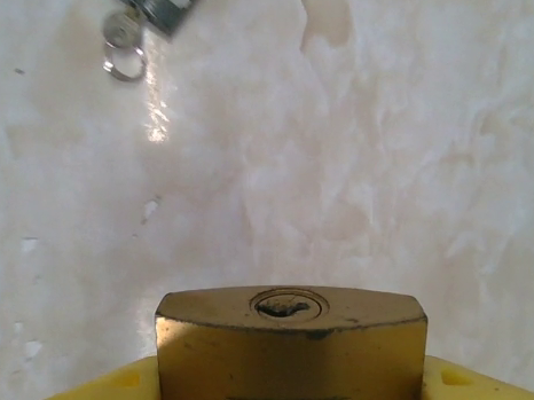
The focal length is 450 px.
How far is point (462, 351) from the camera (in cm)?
26.0
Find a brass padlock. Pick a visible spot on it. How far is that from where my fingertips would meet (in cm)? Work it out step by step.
Where the fingertips would meet: at (279, 384), depth ≈ 9.3 cm
Brass padlock: at (292, 384), depth ≈ 7.5 cm
Forward = object depth − fingertip depth = 7.5 − 9.3 = -1.8 cm
Right of the fingertips ≈ 0.2 cm
Down from the fingertips ≈ -0.7 cm
Distance = √(forward² + right² + down²) = √((-1.8)² + 0.2² + (-0.7)²) = 1.9 cm
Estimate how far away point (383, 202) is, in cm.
23.8
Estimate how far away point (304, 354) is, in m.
0.074
